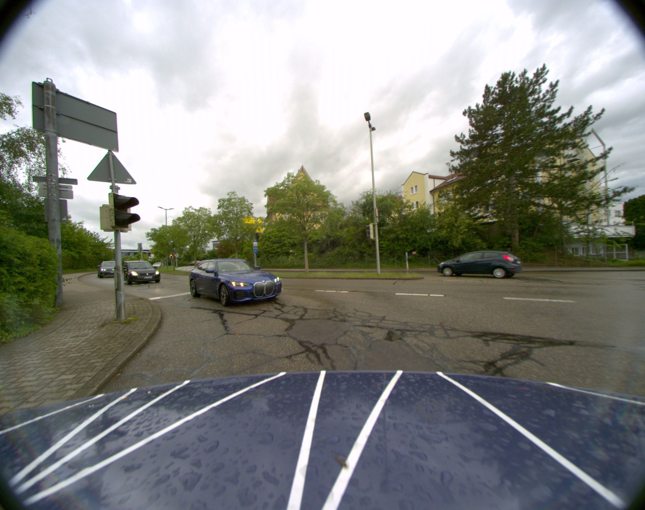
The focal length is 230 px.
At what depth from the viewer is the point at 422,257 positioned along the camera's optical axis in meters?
21.8

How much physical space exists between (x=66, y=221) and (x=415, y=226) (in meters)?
22.9

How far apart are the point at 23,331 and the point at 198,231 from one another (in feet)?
61.6

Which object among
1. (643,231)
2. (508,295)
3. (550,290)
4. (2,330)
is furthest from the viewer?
(643,231)

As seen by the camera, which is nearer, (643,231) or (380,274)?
(380,274)

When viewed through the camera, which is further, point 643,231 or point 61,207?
point 643,231

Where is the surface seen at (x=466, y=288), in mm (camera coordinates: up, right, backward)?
(-1106, 5186, -8201)

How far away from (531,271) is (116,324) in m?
15.4

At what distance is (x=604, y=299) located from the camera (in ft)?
18.6

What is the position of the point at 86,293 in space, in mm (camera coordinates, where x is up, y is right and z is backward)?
(-1739, -11424, -10925)

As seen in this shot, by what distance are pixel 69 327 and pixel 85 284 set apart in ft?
50.0

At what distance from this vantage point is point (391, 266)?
873 inches

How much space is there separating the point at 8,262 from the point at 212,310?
4.03 metres

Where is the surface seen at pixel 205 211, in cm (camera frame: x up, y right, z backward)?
(476, -1230, -2362)

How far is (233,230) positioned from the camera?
59.8 ft

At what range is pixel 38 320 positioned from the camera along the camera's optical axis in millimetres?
4739

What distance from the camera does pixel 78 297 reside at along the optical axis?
9.75 m

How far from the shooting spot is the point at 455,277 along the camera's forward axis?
11.3 meters

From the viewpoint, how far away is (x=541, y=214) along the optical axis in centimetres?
1956

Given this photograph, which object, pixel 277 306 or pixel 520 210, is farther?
pixel 520 210

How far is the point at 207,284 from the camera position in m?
7.63

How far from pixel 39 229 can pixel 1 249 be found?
15.7 ft

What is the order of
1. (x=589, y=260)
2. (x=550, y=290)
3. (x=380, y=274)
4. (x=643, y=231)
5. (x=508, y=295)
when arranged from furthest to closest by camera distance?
(x=643, y=231) > (x=589, y=260) > (x=380, y=274) > (x=550, y=290) > (x=508, y=295)
